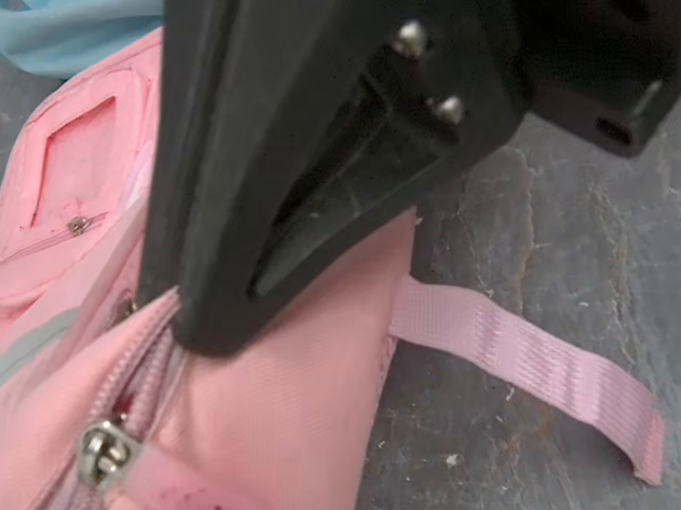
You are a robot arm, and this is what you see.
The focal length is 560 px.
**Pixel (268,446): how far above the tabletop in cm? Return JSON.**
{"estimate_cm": 16.7}

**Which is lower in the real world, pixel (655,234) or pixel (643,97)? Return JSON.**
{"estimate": "pixel (655,234)"}

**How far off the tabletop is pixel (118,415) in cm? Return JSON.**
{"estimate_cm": 18.9}

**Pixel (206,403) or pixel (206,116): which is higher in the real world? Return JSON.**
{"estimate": "pixel (206,116)"}

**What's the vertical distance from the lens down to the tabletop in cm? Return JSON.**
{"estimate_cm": 26.6}

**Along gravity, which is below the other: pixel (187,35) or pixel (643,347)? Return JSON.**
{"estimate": "pixel (643,347)"}

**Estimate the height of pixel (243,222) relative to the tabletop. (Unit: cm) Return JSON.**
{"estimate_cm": 20.0}

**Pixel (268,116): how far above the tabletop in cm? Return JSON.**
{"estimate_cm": 21.2}

